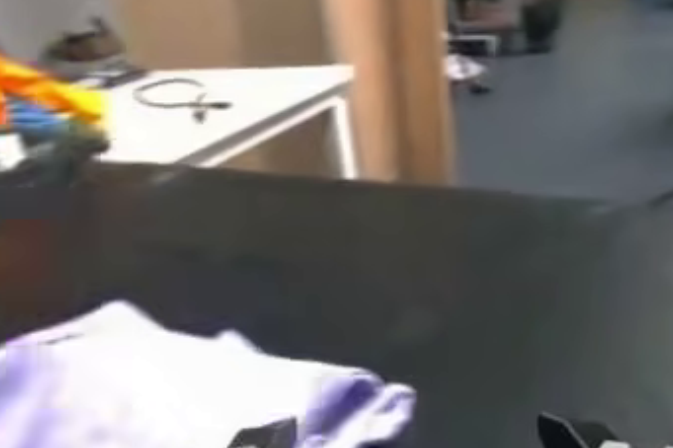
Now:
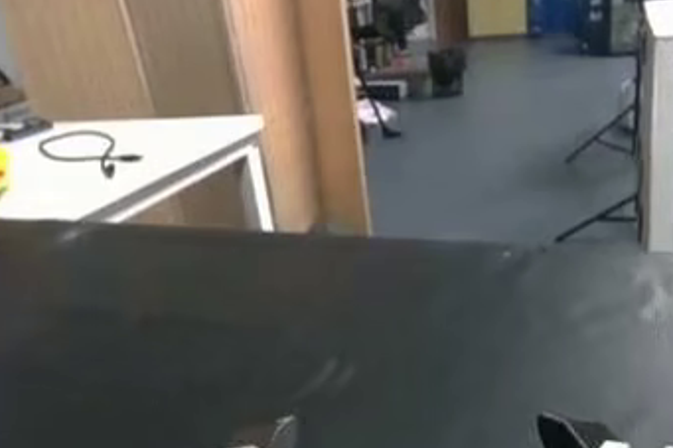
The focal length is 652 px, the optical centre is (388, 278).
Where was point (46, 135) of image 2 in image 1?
[142, 82]
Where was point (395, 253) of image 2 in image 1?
[482, 206]
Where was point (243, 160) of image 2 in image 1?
[330, 111]
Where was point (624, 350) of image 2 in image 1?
out of view
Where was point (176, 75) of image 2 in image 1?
[267, 26]
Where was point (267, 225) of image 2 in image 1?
[351, 174]
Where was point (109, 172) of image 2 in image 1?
[200, 118]
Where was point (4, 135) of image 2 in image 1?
[105, 81]
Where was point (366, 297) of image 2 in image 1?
[450, 248]
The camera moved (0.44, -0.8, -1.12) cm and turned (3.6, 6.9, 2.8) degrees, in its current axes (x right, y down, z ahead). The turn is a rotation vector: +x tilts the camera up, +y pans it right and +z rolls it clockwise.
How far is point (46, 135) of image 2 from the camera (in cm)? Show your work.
Match in image 1: (142, 82)
Lens distortion: small
Without the rotation = (142, 82) rotated by (-3.6, -6.9, -2.8) degrees = (44, 131)
Shift in y = 131 - 135 = -4 px, too small to triangulate
Depth: about 144.5 cm
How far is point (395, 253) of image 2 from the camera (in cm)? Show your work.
Match in image 1: (482, 206)
Lens distortion: small
Without the rotation = (482, 206) rotated by (-3.6, -6.9, -2.8) degrees = (400, 245)
Shift in y = 245 - 253 = -8 px, too small to triangulate
Depth: about 64.3 cm
